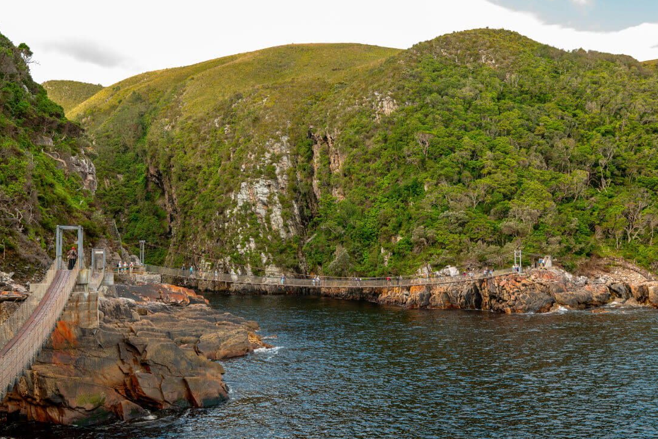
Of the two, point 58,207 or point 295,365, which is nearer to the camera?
point 295,365

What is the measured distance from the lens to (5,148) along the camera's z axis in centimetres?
4192

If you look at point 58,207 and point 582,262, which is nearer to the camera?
point 58,207

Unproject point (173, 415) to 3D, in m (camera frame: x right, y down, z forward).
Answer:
(-7.36, 9.30, 22.68)

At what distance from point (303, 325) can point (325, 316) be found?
574 centimetres

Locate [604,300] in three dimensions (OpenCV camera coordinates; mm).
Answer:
(30281, 8934, 51847)

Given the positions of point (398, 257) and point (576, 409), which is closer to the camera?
point (576, 409)

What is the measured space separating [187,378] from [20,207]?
24024 millimetres

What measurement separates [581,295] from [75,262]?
160 feet

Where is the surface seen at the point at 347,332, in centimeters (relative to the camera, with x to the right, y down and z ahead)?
(160, 992, 4168)

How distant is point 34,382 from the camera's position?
2176cm

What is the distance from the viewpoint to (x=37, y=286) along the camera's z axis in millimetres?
23435

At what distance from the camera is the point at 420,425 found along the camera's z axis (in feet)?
71.1

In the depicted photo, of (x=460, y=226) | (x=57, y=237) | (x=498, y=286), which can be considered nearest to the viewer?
(x=57, y=237)

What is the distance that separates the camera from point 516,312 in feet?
165

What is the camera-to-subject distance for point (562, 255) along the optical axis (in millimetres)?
58177

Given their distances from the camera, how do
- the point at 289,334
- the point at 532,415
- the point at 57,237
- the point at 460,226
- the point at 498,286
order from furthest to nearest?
the point at 460,226
the point at 498,286
the point at 289,334
the point at 57,237
the point at 532,415

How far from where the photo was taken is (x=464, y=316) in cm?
4902

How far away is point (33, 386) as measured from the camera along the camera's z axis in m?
21.7

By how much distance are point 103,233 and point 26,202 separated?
12.0m

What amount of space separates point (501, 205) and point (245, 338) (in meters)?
42.4

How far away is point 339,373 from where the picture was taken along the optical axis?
29.5 meters

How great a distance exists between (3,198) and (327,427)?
30633 millimetres
